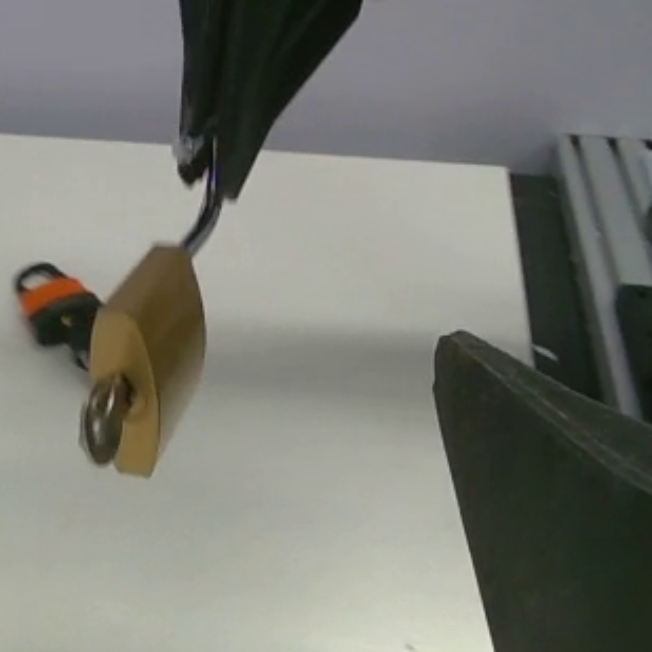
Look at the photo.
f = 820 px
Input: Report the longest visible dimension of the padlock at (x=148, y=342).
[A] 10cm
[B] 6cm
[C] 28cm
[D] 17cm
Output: [B] 6cm
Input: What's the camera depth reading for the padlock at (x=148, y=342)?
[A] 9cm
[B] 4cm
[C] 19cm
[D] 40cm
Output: [C] 19cm
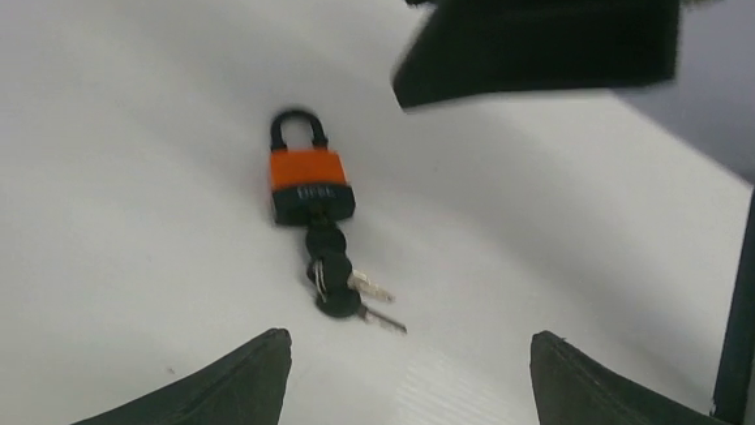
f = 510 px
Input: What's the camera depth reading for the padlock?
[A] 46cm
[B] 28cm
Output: [B] 28cm
